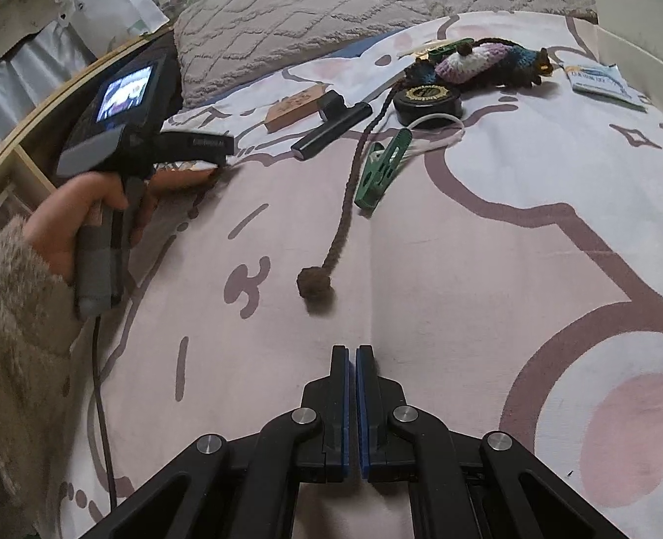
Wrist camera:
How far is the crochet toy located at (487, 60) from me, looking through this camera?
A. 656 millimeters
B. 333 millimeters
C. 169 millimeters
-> C
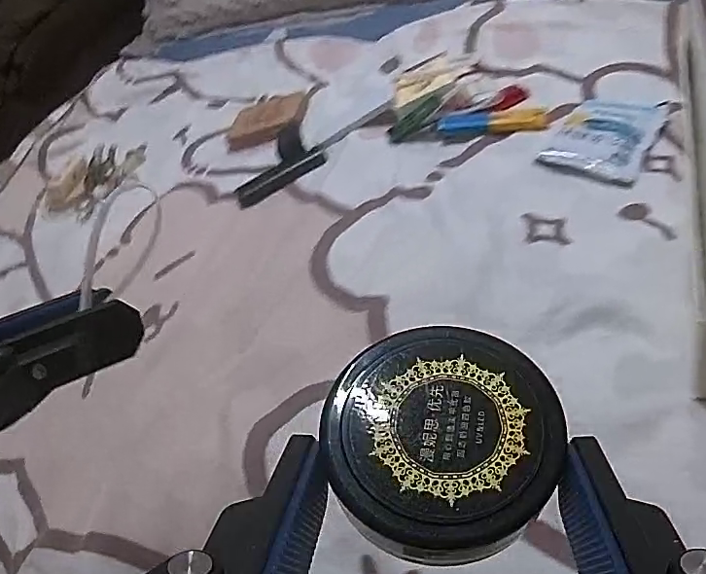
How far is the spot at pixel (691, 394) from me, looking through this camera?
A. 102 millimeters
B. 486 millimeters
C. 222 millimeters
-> C
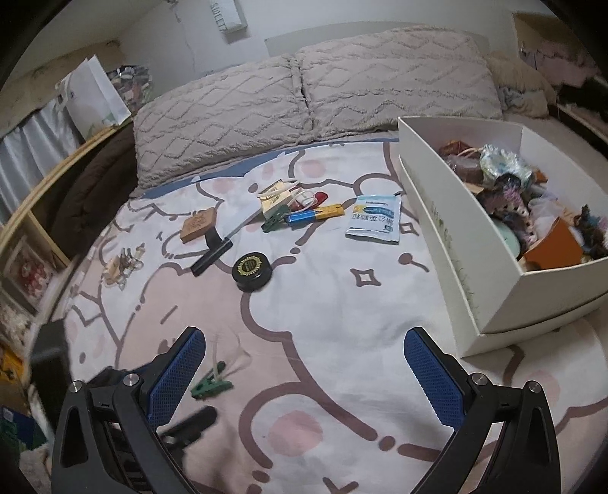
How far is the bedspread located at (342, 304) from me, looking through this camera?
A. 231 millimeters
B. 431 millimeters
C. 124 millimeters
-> A
